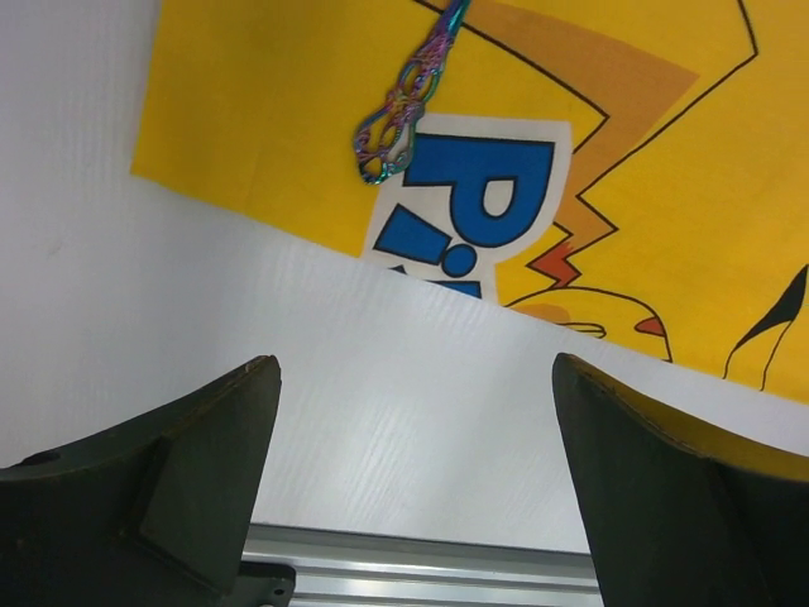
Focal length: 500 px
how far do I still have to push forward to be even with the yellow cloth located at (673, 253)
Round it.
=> 4 inches
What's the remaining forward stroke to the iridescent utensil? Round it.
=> 4 inches
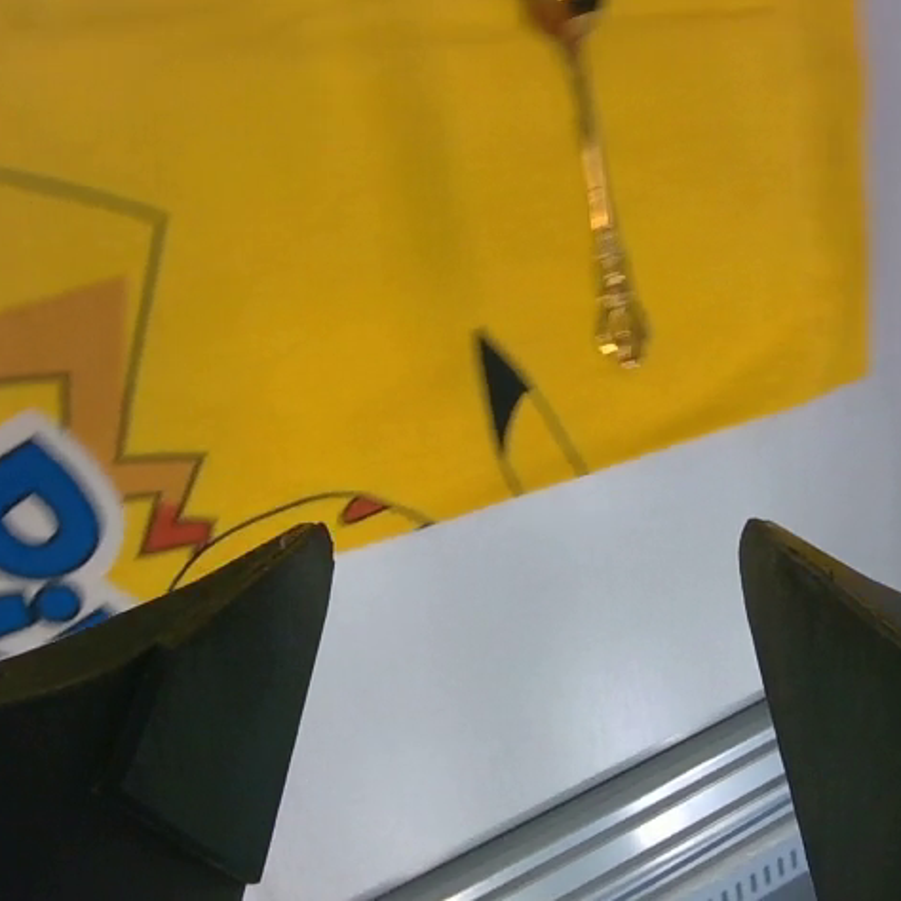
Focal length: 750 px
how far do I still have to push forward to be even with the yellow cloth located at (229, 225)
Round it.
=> 6 inches
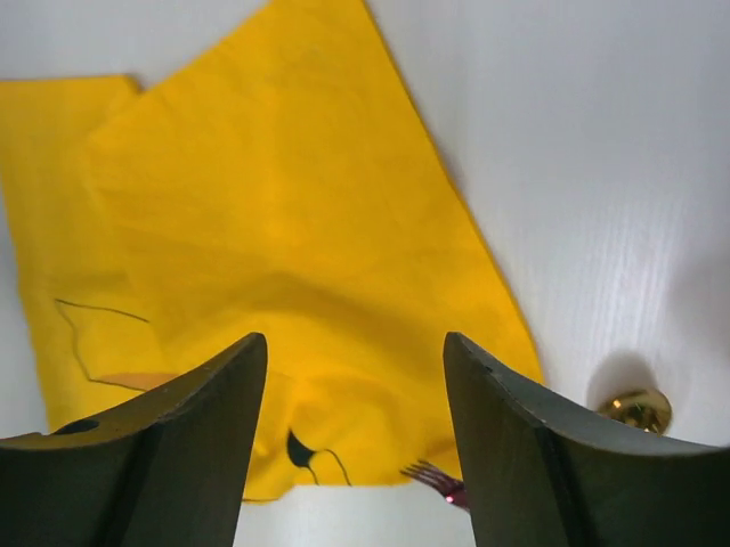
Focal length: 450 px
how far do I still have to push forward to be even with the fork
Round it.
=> 1 inch
